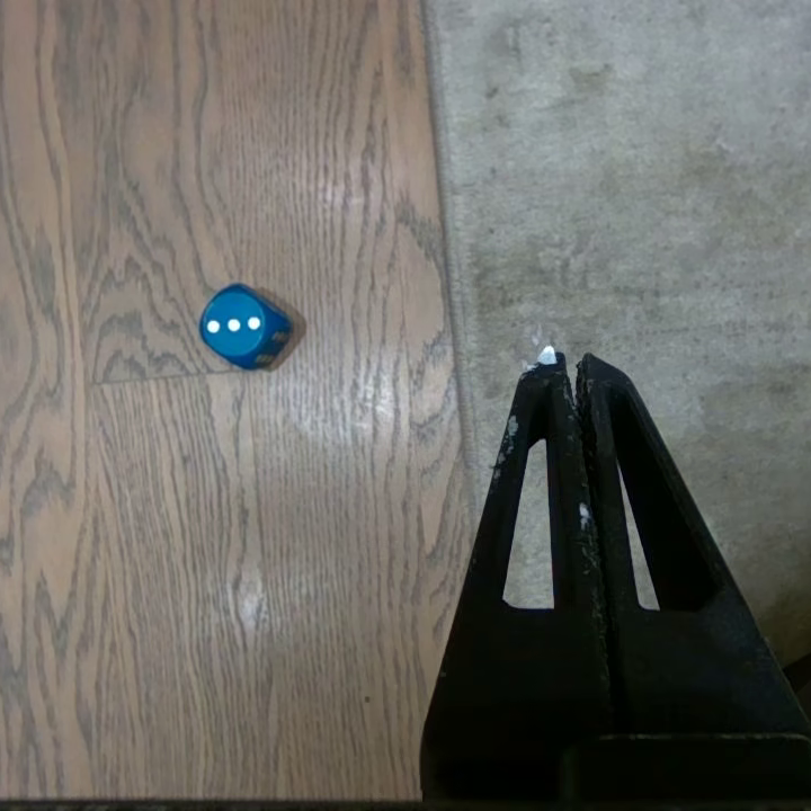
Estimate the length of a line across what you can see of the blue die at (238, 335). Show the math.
Physical size: about 5.0 cm
Edges: (223, 356), (264, 300)
Apparent size = sqrt((264 - 223)^2 + (356 - 300)^2) = 69 px
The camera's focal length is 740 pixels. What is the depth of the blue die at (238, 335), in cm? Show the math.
Depth = focal length * physical size / apparent size = 740 * 5.0 / 69 = 53.6 cm
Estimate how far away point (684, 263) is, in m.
0.560
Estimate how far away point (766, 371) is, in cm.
56.0
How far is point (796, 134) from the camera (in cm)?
55.8
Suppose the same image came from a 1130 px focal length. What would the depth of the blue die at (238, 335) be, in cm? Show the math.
Depth = focal length * physical size / apparent size = 1130 * 5.0 / 69 = 81.9 cm
